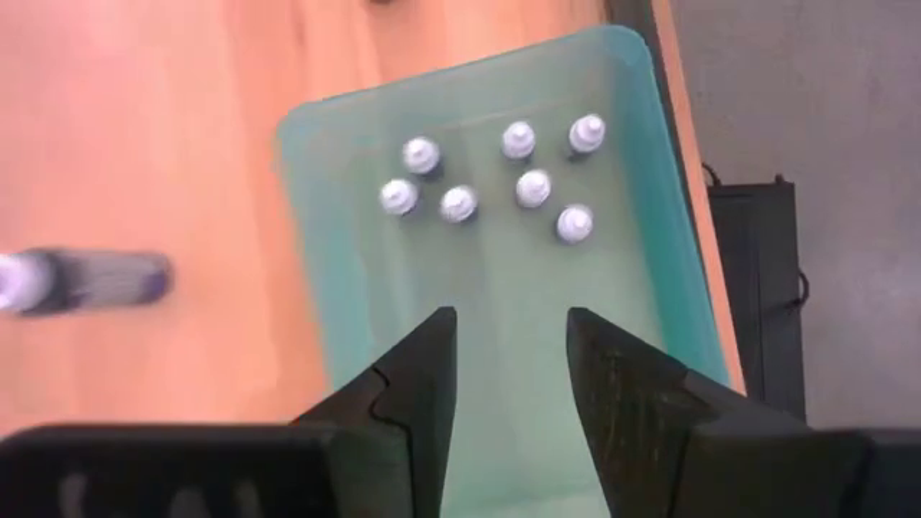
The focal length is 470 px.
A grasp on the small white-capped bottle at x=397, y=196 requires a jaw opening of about 2 cm.
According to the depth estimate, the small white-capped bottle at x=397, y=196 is 25 cm from the camera.
